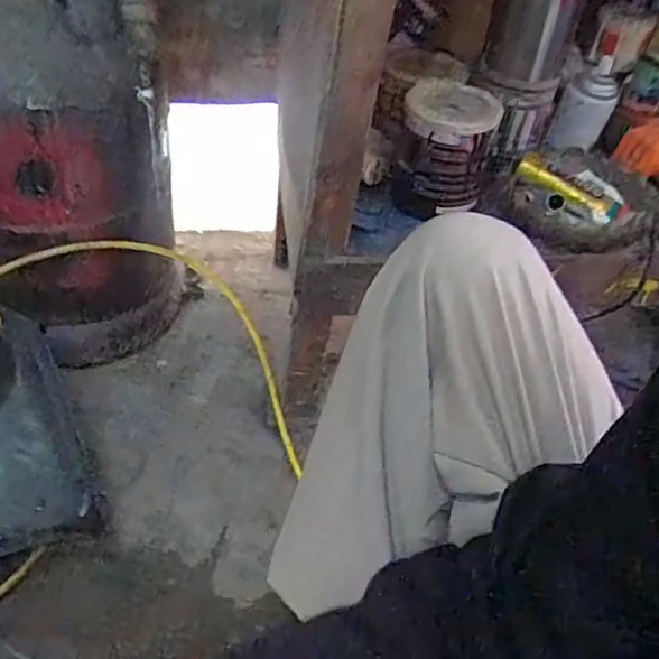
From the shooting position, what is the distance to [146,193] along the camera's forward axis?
0.86m

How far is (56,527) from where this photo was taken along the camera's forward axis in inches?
30.24

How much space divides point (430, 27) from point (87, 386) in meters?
0.68

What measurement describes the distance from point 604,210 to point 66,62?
638mm

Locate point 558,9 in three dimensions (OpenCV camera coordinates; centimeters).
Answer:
(28.4, -39.6, 83.2)

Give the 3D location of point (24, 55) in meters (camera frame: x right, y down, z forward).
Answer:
(-0.323, -0.290, 0.710)

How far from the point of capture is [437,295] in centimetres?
44.2

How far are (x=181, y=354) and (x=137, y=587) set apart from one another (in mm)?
353

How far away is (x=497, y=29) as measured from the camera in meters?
0.85

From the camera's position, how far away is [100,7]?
696 mm

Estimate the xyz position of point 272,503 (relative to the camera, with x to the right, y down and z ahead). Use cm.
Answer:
(-7.3, 22.5, 86.7)

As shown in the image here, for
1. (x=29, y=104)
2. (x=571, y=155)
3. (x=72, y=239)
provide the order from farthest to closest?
1. (x=571, y=155)
2. (x=72, y=239)
3. (x=29, y=104)

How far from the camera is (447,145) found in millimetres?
761

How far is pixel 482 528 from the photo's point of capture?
0.46 m

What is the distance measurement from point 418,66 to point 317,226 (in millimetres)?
414

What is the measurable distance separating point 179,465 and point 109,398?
133 mm

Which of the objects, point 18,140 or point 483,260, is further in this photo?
point 18,140

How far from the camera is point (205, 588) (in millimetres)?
771

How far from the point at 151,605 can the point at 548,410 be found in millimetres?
524

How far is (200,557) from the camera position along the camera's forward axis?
79.8 cm

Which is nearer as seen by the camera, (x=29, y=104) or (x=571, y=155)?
(x=29, y=104)

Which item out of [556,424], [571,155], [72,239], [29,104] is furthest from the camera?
[571,155]

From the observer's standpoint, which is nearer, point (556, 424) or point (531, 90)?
point (556, 424)
